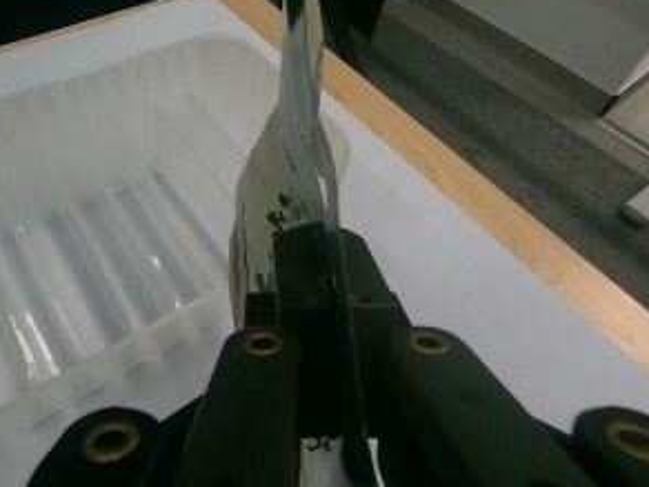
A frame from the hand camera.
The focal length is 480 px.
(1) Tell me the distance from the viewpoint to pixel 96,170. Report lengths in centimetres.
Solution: 30.2 centimetres
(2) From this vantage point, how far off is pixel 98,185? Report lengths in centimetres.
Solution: 31.1 centimetres
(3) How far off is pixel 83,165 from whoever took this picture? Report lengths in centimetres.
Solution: 29.3 centimetres
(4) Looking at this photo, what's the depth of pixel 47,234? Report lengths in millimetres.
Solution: 296 millimetres
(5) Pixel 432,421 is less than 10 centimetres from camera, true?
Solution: yep
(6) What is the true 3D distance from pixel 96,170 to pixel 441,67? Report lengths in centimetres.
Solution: 148.9 centimetres
